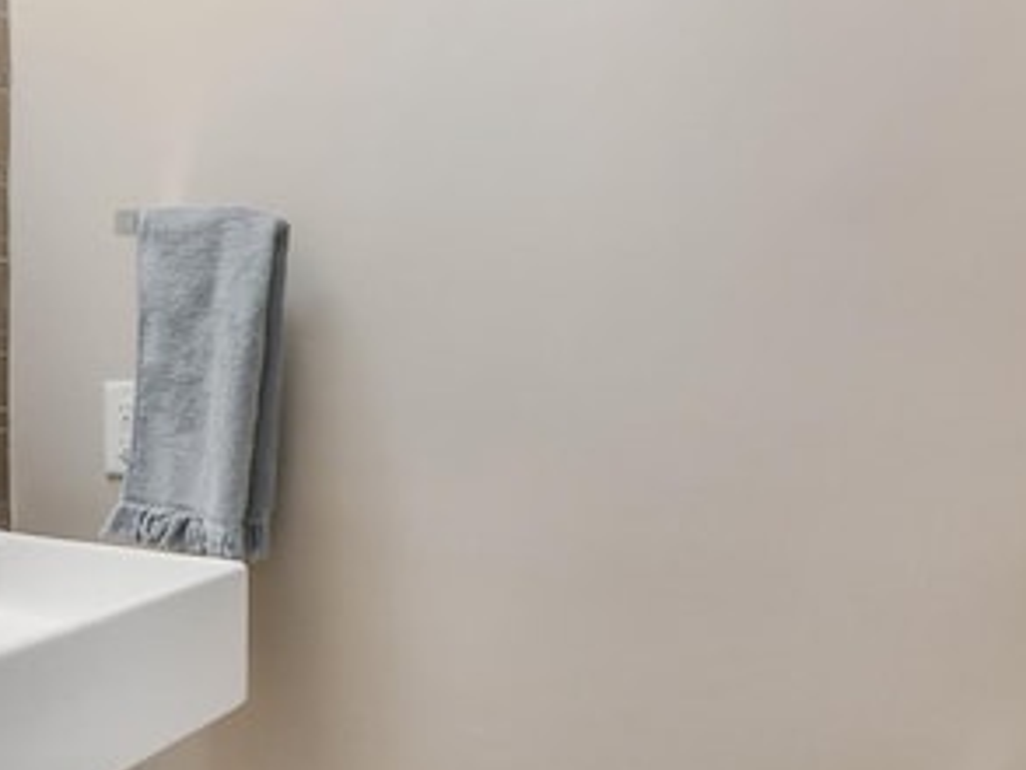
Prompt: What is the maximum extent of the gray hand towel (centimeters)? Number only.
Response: 33.3

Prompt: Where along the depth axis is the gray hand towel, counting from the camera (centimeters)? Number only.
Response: 113.0

